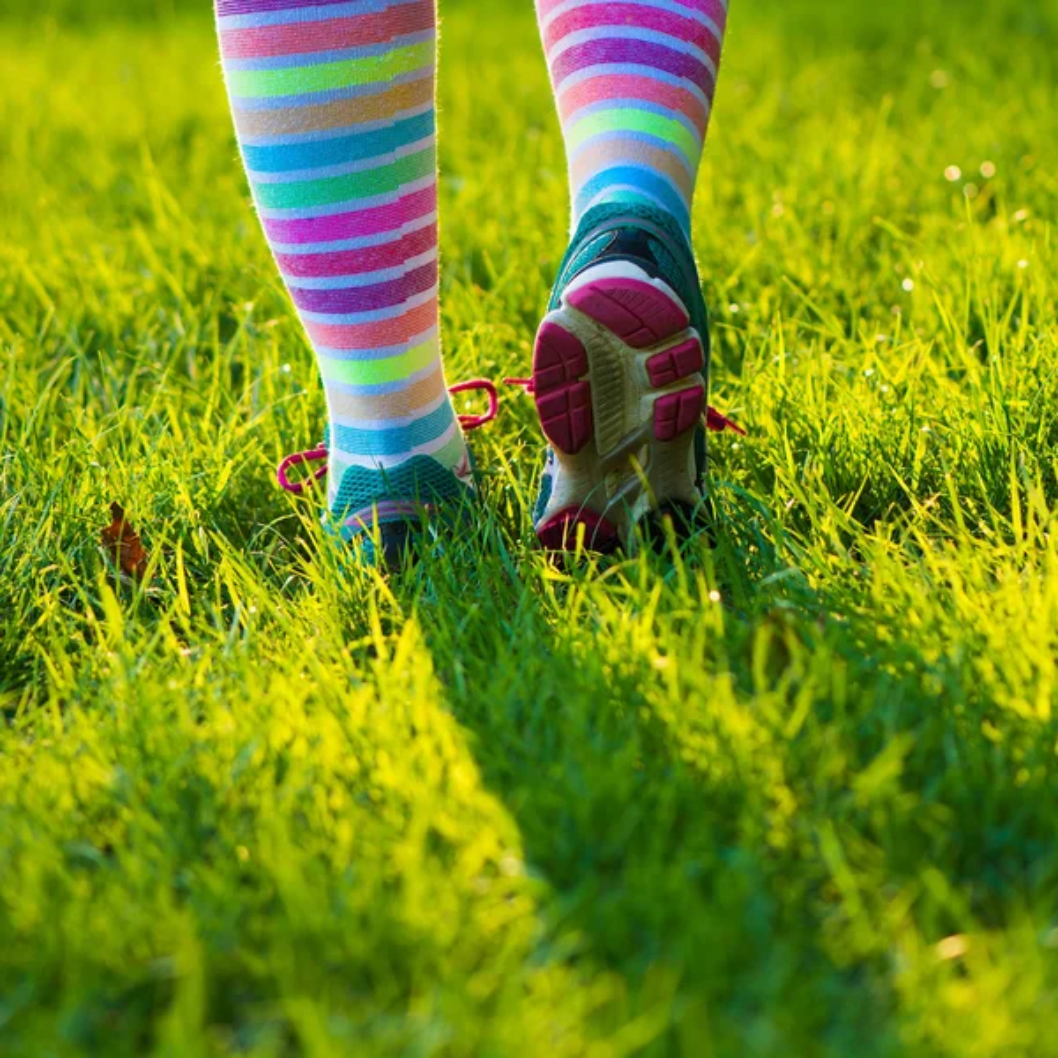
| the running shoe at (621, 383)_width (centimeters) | 9 |
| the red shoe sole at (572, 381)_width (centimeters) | 9 |
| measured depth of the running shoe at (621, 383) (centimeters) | 118 |
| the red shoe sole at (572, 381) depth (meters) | 1.18 |
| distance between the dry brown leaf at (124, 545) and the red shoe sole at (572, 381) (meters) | 0.30 |
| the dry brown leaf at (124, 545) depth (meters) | 1.30 |
